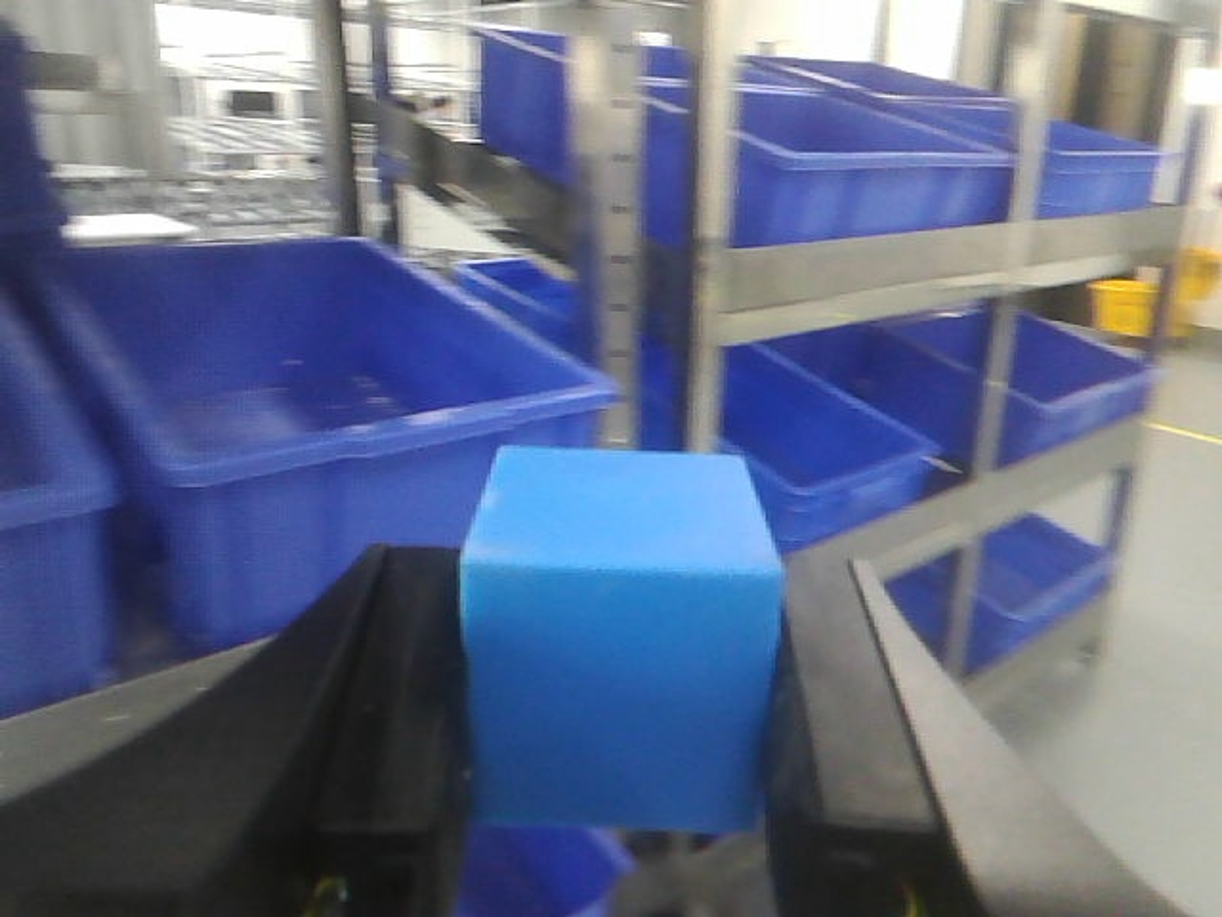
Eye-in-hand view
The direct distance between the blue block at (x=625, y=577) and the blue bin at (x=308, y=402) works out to 40 in.
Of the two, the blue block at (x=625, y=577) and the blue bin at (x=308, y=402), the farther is the blue bin.
